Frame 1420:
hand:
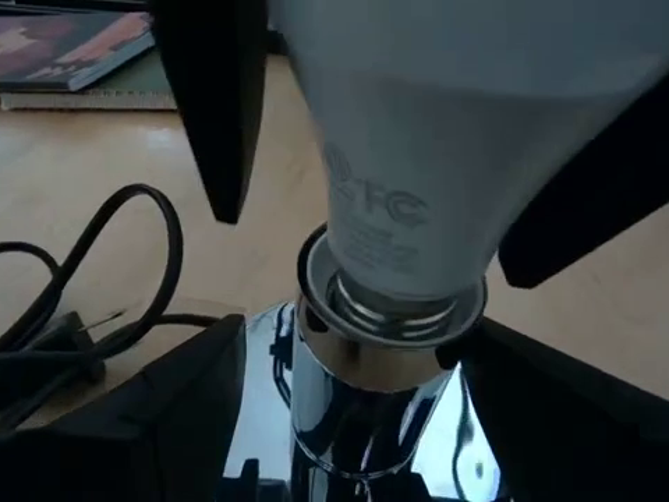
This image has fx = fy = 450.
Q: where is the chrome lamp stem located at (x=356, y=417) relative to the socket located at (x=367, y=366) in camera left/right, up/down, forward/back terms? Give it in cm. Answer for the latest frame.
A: 0.0 cm left / 1.7 cm down / 1.7 cm forward
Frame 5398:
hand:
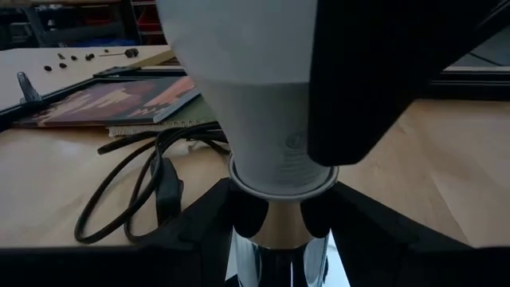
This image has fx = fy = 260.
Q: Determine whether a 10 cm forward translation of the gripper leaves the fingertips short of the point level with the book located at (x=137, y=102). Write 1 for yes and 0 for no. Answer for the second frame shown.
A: 1
